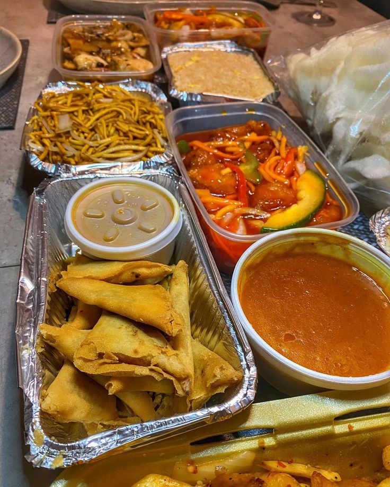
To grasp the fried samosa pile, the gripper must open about 0.095 m.
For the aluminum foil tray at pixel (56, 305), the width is 0.122 m.
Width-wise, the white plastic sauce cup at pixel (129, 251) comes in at 0.071 m.
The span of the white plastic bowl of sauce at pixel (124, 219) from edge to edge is 0.075 m.
